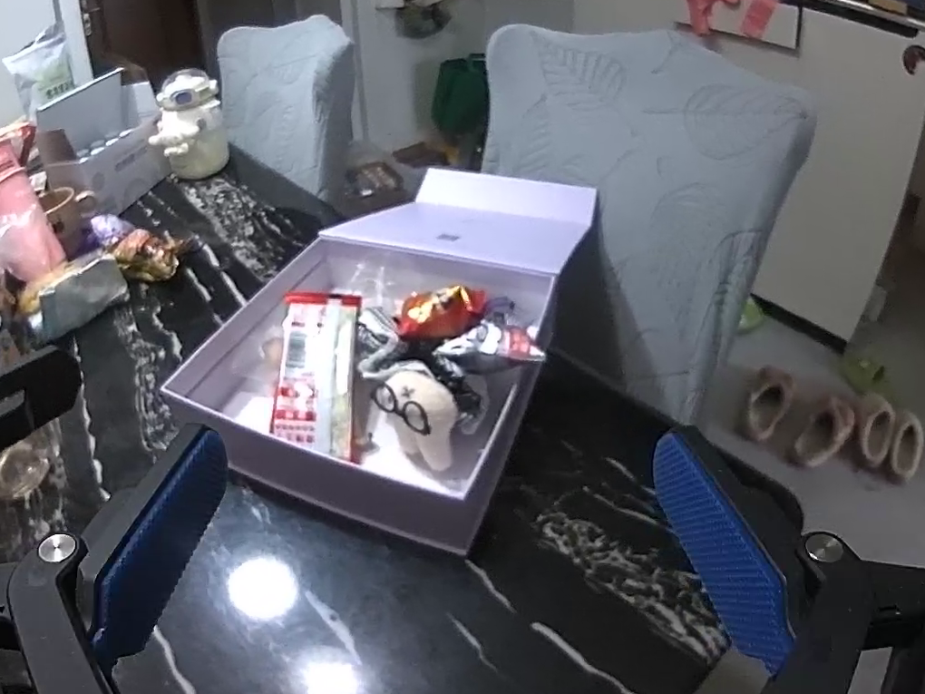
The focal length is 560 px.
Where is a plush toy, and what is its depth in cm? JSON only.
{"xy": [419, 408], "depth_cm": 32.1}
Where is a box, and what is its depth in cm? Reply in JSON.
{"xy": [510, 249], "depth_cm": 49.8}
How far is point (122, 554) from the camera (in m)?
0.070
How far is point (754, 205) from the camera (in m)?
0.522
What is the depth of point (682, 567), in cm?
27.7
